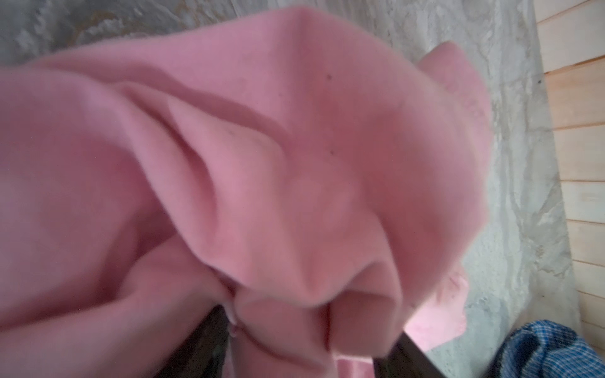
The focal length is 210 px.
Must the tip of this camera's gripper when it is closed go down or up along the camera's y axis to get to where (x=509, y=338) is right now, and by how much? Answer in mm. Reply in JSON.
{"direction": "down", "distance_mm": 97}

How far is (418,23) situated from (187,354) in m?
0.20

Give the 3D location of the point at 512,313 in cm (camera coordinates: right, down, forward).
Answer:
(23.8, 12.3, 23.4)

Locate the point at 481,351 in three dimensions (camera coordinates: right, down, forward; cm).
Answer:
(18.9, 15.0, 21.5)

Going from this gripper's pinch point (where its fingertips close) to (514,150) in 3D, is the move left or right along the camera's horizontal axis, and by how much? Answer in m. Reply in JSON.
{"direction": "right", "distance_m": 0.207}

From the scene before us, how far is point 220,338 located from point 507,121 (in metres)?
0.27

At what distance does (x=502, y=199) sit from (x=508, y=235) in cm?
3.9

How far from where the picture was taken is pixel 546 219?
245mm

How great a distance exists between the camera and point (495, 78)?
0.18 m

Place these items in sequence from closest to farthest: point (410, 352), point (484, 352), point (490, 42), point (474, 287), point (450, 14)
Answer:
point (410, 352) < point (450, 14) < point (490, 42) < point (474, 287) < point (484, 352)

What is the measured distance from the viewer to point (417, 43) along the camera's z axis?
13.7cm

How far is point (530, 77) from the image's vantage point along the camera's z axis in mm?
199

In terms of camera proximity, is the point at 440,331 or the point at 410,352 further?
the point at 440,331

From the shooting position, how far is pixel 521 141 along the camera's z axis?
0.20 m

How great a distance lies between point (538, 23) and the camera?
0.20 metres

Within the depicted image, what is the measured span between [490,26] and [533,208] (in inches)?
7.20

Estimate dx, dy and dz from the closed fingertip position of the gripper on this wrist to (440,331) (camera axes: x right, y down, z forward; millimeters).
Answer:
(107, 44, 63)

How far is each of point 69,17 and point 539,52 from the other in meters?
0.34

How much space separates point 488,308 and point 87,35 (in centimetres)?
33.9

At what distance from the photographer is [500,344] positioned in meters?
0.23

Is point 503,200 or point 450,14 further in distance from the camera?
point 503,200

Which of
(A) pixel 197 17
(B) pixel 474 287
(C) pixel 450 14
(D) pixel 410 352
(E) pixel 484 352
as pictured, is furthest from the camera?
(E) pixel 484 352

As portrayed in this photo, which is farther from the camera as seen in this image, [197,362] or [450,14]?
[450,14]

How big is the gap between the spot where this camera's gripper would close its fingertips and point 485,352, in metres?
0.25

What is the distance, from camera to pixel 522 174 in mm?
211

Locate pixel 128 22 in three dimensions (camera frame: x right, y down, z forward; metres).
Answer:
(-0.063, -0.060, 0.079)

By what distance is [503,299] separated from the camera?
22.2cm
